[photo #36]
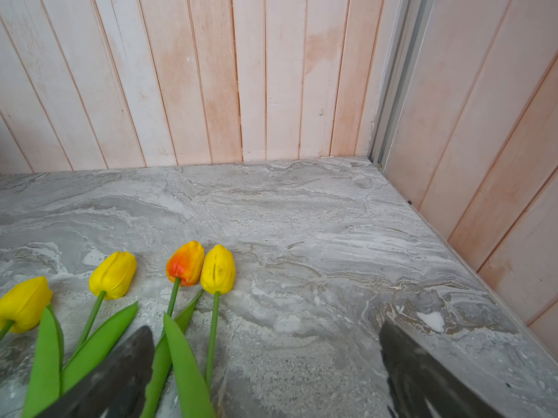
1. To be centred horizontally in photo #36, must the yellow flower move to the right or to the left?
right
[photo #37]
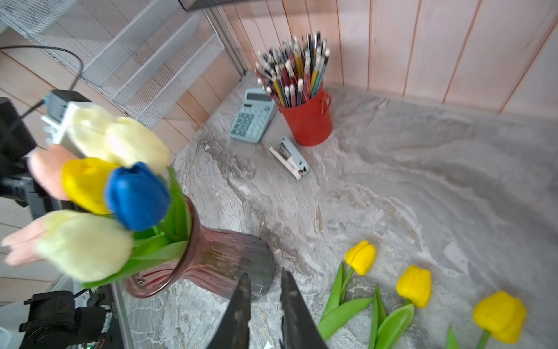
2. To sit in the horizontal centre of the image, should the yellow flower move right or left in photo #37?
left
